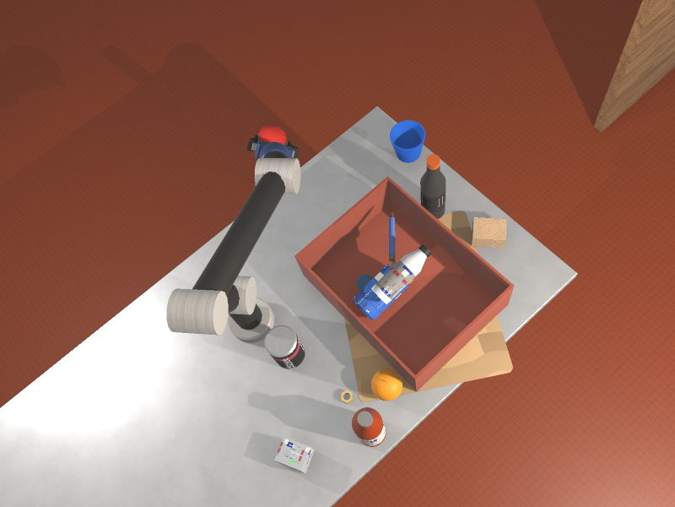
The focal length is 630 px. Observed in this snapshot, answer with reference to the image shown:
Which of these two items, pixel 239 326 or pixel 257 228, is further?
pixel 239 326

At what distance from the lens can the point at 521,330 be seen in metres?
2.10

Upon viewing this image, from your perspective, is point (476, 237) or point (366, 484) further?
point (366, 484)

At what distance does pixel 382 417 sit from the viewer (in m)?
1.41

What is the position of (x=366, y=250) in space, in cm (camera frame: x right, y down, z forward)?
(7.3, -0.7, 158.7)

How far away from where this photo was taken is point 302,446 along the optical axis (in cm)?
136.2

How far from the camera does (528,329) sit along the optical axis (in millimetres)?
2102

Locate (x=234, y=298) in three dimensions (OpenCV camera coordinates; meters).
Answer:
(-0.214, 0.093, 1.307)

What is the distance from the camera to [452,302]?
1501 mm

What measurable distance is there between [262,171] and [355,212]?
245 mm

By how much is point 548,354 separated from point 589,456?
329 mm

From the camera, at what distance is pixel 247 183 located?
2.49m

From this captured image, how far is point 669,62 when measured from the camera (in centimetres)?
235.8

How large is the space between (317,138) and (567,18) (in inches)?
45.57

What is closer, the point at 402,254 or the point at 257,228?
the point at 257,228

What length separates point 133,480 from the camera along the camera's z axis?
1429 millimetres

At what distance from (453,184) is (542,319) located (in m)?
0.73

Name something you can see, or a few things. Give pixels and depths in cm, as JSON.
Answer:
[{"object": "bottle", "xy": [433, 188], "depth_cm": 146.4}, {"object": "marker", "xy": [391, 237], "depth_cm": 148.6}, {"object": "box", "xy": [294, 455], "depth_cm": 135.7}]
